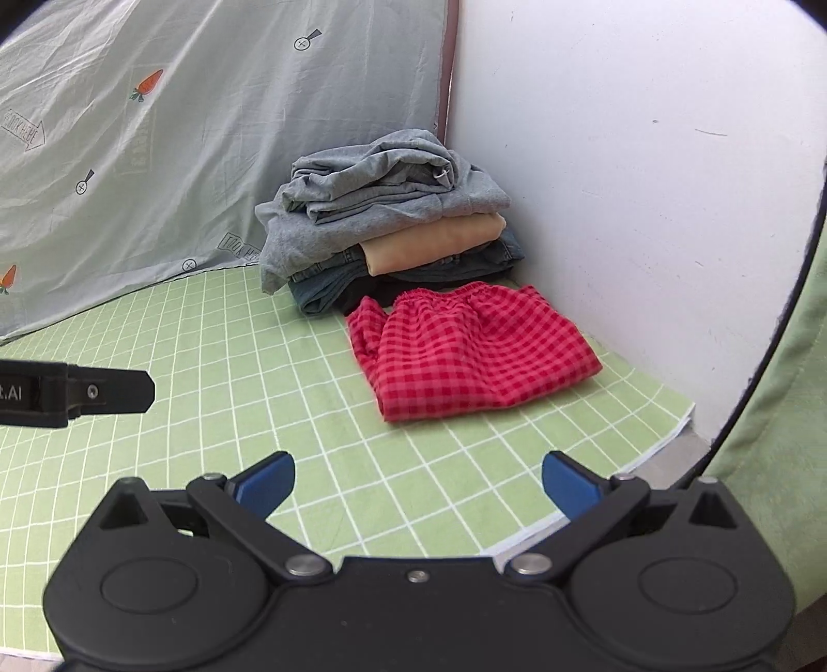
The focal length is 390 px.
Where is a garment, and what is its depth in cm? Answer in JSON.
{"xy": [480, 346], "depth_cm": 43.6}
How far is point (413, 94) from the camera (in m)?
0.60
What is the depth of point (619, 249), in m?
0.42
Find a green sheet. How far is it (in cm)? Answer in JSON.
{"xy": [251, 379], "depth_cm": 41.2}
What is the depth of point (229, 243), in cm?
66.6
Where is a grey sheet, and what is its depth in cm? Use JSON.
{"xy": [297, 243], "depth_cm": 44.8}
